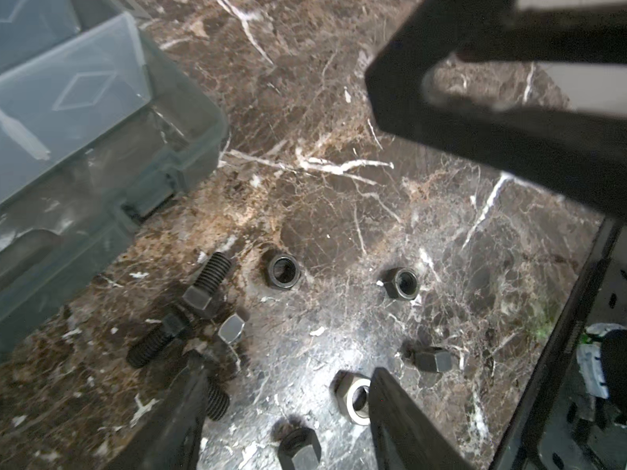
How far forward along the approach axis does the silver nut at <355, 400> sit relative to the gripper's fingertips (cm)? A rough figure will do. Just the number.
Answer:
4
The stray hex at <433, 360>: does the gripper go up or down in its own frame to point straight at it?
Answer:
down
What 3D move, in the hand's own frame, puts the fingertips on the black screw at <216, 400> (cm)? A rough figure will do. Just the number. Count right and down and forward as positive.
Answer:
-4, 5, 2
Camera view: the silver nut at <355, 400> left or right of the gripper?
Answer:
right
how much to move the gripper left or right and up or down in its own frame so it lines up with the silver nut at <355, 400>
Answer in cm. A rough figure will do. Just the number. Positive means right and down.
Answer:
4, 7
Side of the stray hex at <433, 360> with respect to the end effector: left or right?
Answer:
right
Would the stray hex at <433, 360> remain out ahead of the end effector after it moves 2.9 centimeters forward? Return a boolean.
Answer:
true
